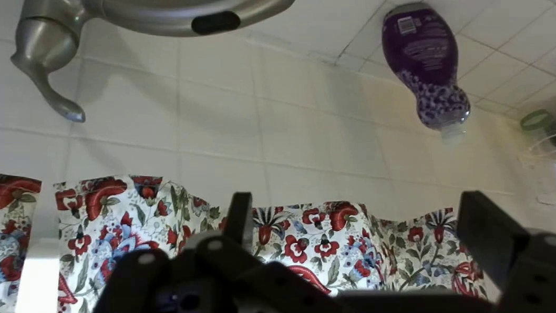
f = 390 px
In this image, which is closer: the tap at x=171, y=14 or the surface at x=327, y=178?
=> the tap at x=171, y=14
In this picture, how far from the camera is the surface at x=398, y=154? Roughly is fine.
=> 0.66m
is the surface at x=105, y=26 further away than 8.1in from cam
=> yes
